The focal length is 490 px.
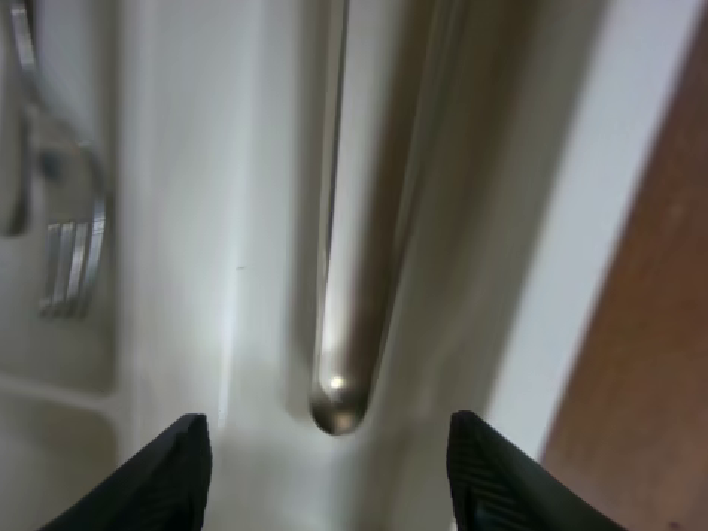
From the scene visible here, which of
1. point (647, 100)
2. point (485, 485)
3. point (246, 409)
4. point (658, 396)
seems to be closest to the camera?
point (485, 485)

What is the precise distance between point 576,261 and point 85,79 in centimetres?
17.1

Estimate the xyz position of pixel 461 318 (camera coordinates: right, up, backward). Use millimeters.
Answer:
(36, -18, -166)

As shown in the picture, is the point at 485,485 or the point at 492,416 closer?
the point at 485,485

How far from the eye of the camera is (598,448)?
176mm

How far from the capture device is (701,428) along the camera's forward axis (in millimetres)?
170

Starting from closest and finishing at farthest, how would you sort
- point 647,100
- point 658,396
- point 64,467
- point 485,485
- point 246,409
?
point 485,485 < point 647,100 < point 658,396 < point 246,409 < point 64,467

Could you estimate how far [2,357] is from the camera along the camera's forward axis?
7.67 inches

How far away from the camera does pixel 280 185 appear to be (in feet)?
0.524

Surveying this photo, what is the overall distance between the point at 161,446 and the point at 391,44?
0.123m

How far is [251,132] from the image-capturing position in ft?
0.507

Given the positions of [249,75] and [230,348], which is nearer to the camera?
[249,75]

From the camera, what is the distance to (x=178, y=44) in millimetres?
149

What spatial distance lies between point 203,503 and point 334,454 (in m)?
0.105

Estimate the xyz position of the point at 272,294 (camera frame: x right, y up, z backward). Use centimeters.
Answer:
(-3.0, -1.0, -17.3)

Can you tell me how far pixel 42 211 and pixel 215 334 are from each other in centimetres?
7.9

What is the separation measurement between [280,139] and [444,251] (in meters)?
0.064

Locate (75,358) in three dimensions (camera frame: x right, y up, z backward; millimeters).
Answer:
(-114, -38, -191)

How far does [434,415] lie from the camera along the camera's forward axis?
0.581ft

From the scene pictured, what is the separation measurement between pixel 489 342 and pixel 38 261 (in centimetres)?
17.0

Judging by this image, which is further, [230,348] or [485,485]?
[230,348]

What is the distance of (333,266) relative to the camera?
167mm

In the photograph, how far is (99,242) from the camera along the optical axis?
0.173 metres
